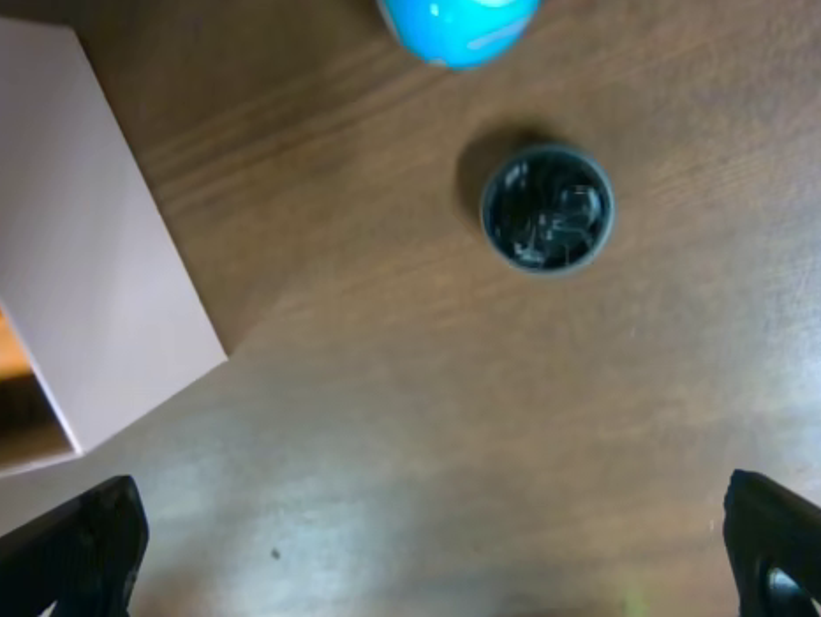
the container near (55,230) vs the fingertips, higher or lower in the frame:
higher
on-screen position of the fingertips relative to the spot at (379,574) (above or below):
above
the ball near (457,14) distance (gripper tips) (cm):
16.2
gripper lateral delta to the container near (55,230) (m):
left: 0.161
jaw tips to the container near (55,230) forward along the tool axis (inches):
6.5
